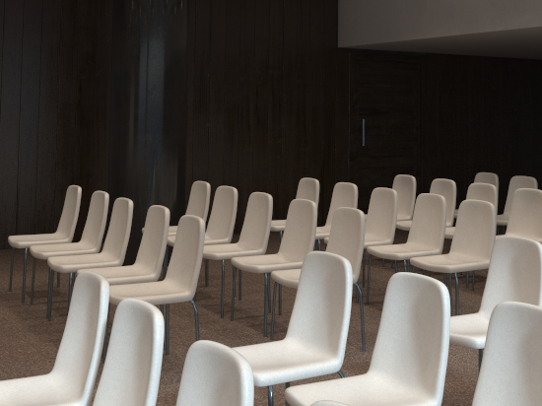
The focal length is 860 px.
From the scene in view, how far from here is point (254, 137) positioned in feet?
36.9

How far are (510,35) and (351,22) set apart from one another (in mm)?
2476

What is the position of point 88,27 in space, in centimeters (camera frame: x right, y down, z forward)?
(-215, -205, 999)

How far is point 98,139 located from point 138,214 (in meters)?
1.84

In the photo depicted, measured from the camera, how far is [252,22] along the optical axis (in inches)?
436

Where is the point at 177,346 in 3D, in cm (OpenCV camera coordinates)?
(-61, 92, 596)

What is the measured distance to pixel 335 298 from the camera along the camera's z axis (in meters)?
4.07

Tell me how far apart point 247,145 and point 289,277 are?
17.9 feet

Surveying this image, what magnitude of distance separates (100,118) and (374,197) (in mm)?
3909

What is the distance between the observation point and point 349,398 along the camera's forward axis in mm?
3505

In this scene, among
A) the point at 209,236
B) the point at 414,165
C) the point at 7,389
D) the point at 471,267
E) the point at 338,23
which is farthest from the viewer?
the point at 414,165

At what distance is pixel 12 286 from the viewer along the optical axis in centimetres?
784

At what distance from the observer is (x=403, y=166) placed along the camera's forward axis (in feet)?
41.1

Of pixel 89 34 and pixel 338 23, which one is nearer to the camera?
pixel 89 34

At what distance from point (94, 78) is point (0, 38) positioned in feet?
3.81

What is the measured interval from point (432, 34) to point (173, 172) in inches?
140

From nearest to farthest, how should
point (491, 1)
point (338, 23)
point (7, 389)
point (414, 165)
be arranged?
point (7, 389) < point (491, 1) < point (338, 23) < point (414, 165)

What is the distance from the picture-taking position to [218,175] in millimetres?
11036

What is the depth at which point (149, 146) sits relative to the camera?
8.69 meters

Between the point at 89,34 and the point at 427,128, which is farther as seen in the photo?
the point at 427,128

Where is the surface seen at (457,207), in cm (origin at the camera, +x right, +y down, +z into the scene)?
(279, 5, 1308)

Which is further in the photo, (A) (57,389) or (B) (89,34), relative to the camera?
(B) (89,34)

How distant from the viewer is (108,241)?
6654mm
